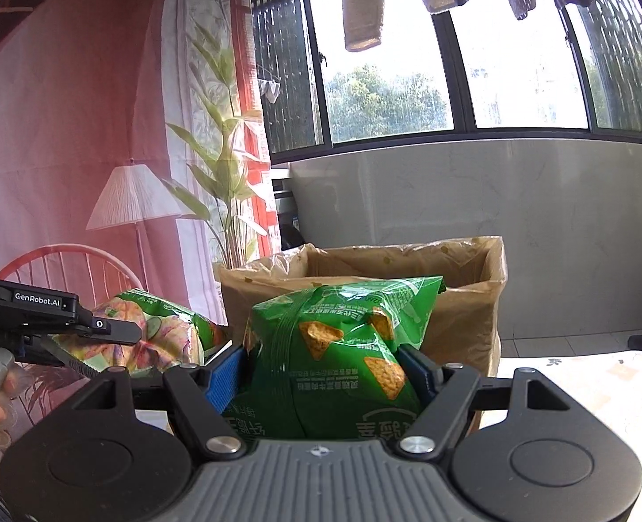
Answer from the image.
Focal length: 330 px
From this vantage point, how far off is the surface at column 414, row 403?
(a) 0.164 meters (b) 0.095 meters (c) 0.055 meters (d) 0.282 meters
b
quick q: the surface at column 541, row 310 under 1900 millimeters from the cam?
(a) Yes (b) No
a
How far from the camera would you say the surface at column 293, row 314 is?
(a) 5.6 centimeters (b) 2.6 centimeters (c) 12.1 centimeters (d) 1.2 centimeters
c
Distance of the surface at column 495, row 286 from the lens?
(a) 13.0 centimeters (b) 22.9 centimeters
b
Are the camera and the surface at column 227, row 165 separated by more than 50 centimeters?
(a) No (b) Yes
b
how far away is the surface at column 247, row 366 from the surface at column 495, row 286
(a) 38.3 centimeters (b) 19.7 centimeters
b
